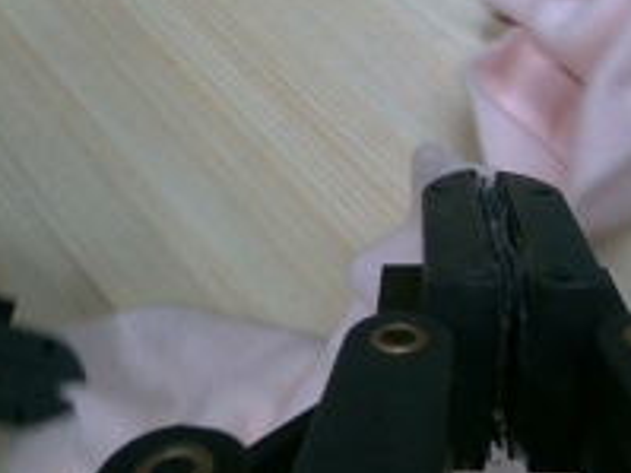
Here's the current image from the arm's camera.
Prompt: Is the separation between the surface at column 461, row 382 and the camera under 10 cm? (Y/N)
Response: Y

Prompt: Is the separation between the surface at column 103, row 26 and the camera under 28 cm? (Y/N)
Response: Y

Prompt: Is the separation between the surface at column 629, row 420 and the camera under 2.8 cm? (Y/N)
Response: N

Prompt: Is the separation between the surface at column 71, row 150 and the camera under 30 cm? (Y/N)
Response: Y

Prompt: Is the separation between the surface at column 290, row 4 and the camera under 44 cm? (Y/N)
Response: Y

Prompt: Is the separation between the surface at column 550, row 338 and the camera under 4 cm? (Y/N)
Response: N

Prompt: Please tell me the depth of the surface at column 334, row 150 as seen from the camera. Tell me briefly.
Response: Roughly 18.3 cm from the viewpoint.

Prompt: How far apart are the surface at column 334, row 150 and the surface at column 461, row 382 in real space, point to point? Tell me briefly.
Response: 11.4 cm

